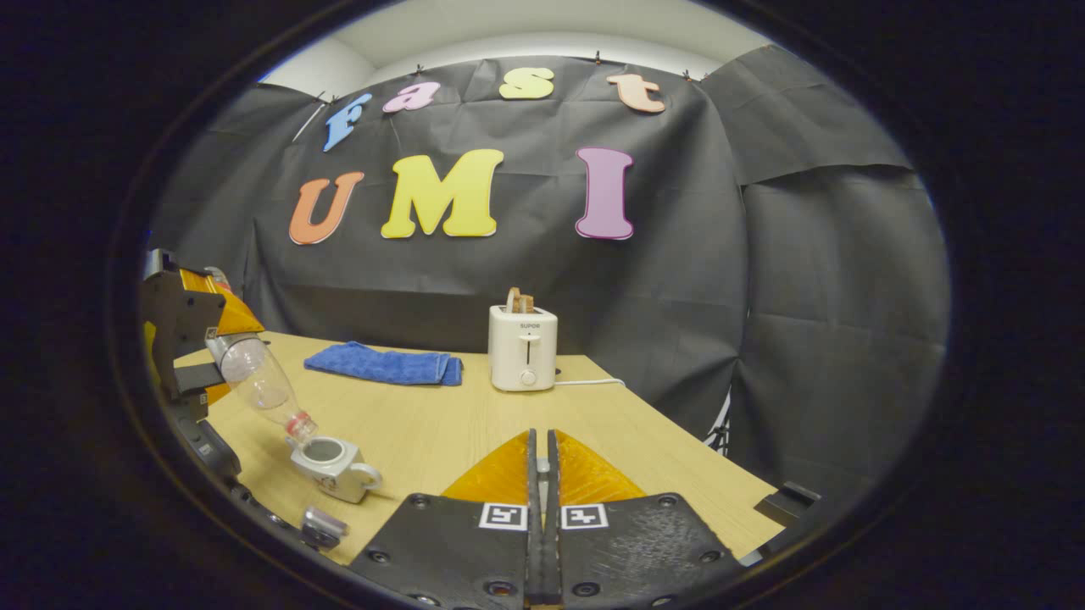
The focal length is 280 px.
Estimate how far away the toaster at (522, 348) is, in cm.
51.1
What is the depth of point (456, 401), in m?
0.442
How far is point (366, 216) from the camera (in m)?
0.624
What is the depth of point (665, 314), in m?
0.665
